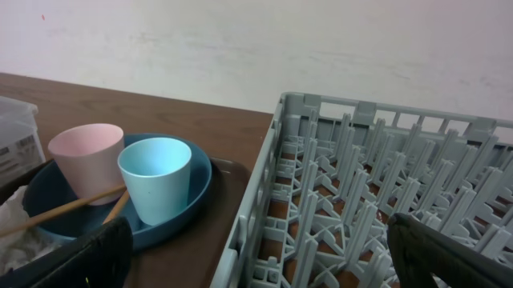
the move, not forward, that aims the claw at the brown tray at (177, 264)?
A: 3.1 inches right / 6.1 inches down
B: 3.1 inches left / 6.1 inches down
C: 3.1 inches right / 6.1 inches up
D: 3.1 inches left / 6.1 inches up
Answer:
B: 3.1 inches left / 6.1 inches down
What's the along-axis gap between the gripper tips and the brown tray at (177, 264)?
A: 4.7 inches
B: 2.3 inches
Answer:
A: 4.7 inches
